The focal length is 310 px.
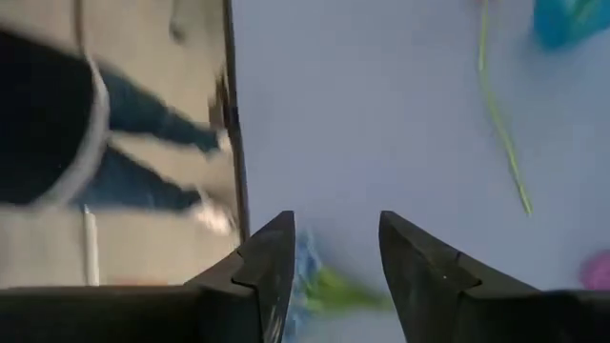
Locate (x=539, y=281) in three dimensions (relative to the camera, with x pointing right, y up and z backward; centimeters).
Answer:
(27.1, -12.8, -35.9)

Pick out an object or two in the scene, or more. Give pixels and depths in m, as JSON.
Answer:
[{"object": "loose blue spray", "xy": [319, 285], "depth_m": 0.410}]

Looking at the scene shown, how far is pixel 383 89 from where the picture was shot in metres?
0.431

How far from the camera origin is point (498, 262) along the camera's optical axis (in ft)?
1.227

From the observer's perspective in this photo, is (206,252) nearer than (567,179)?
No

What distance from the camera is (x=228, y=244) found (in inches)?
56.20

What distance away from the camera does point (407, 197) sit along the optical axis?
413 mm

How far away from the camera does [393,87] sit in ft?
1.404

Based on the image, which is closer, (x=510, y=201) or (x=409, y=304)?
(x=409, y=304)

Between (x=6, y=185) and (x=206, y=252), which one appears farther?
(x=206, y=252)

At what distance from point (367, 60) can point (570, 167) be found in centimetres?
28.4

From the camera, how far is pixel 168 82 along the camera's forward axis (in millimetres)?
1647

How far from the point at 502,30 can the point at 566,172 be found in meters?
0.191

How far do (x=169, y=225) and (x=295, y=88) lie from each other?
1.312 meters

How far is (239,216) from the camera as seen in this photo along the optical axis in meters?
0.492

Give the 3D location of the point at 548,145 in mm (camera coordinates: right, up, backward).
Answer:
(285, 33, -365)

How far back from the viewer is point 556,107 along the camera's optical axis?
1.197 feet

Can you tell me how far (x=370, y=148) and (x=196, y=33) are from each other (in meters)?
1.506
